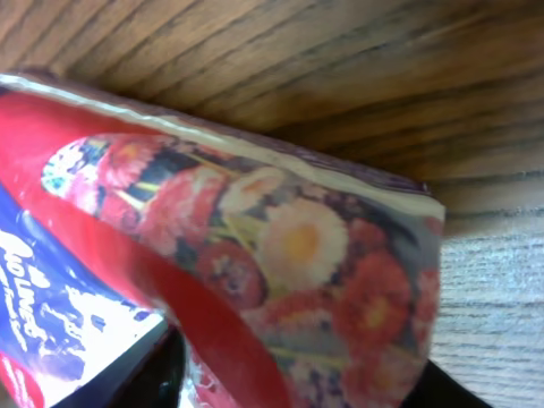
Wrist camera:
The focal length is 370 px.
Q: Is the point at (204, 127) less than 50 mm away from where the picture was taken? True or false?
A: False.
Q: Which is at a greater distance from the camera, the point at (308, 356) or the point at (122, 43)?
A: point at (122, 43)
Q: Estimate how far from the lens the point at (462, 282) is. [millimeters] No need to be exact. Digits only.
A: 103
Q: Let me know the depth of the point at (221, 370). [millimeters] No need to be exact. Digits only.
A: 75
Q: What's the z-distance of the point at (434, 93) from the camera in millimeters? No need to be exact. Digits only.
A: 83
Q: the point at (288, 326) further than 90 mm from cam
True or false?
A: False.
